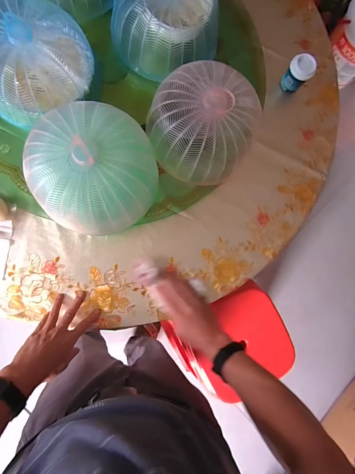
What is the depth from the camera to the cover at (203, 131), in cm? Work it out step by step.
Opposite edges: (203, 60), (203, 186)
Actual span parallel to the image plane ≈ 25.9 cm
Apparent span = 186 − 60 = 126 px
Focal length ≈ 270 px
Distance from the camera = focal length × actual span / apparent span = 270 × 25.9 / 126 = 55.5 cm
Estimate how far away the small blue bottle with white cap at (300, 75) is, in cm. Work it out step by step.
Opposite edges: (309, 54), (288, 93)
Actual span parallel to the image plane ≈ 10.5 cm
Apparent span = √((309 − 288)² + (93 − 54)²) = 44 px
Distance from the camera = focal length × actual span / apparent span = 270 × 10.5 / 44 = 64.4 cm
